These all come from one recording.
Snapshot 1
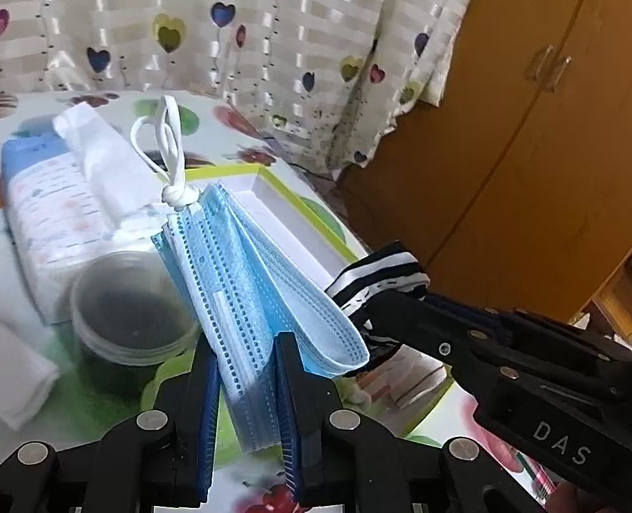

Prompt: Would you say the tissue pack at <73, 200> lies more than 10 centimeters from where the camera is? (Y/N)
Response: Y

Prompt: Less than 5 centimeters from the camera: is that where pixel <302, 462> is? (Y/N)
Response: N

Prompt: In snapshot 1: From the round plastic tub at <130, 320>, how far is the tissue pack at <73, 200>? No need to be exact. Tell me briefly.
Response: 9 centimeters

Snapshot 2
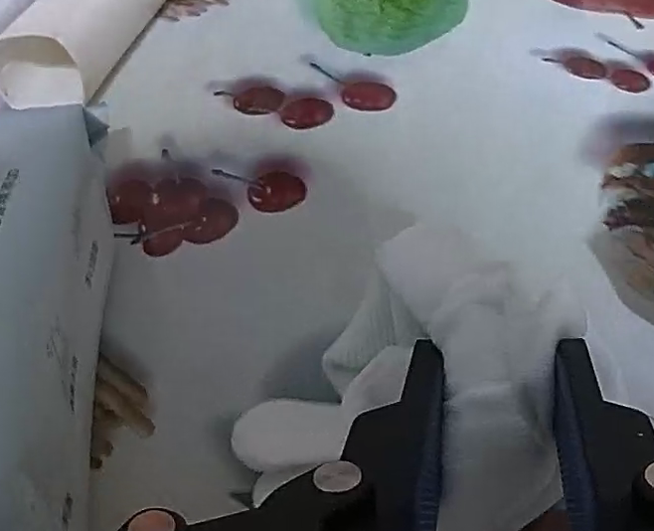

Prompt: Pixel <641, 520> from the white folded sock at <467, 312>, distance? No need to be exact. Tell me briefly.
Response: I'd say 5 centimeters.

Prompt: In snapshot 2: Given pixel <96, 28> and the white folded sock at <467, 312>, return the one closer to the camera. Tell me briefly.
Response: The white folded sock at <467, 312> is the nearer one.

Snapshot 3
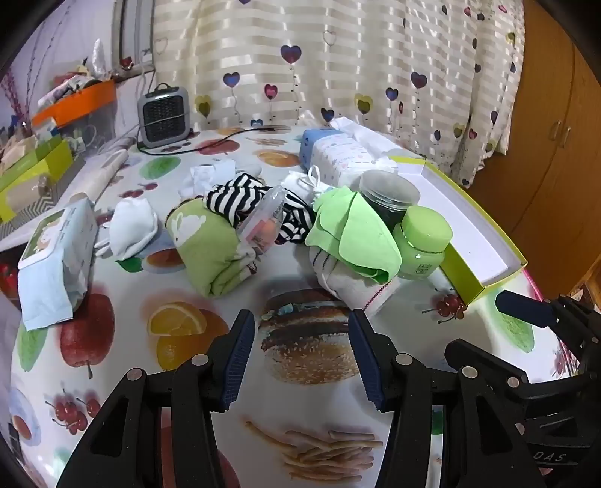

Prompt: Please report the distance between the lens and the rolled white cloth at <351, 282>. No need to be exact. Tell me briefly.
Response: Approximately 16 centimeters.

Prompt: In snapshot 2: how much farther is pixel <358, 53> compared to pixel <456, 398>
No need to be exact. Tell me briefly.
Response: I'd say 14 centimeters.

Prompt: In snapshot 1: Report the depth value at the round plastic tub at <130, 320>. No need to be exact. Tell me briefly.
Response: It's 17 centimeters away.

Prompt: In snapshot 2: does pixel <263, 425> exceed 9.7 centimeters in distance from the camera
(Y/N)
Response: Y

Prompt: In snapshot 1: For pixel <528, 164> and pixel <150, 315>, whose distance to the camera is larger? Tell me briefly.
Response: My answer is pixel <528, 164>.

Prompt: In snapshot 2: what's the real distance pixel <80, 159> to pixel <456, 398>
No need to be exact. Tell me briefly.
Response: Somewhere around 11 centimeters.

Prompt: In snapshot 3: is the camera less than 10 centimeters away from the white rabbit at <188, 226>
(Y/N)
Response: N

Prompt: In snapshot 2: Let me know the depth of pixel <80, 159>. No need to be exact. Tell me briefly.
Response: Pixel <80, 159> sits about 15 centimeters away.

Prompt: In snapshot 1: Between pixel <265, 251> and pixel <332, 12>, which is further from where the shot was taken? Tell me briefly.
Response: It would be pixel <332, 12>.

